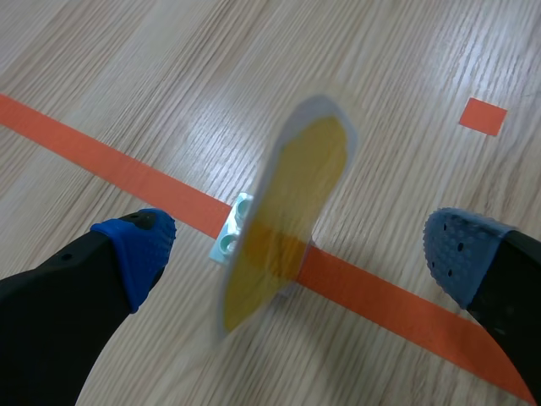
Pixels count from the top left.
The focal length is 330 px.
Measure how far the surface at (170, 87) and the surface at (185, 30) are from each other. Roughly 5.2 cm.
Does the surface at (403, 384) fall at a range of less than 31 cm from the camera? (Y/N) Y.
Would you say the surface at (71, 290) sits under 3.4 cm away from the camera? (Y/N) N.
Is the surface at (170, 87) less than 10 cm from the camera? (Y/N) N.
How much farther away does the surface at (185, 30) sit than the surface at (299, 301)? Roughly 8.0 cm.
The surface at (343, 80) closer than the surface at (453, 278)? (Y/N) N.
